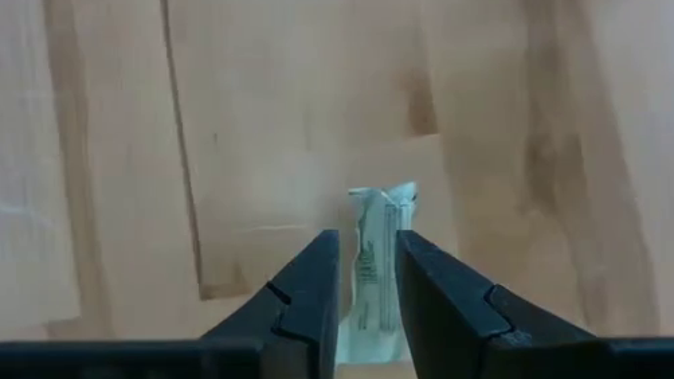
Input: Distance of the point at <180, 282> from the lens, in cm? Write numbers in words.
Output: fifteen centimetres
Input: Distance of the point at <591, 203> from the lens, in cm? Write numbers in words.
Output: thirteen centimetres
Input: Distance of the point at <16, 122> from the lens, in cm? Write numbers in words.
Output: fifteen centimetres
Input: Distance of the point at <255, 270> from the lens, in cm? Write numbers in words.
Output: fourteen centimetres
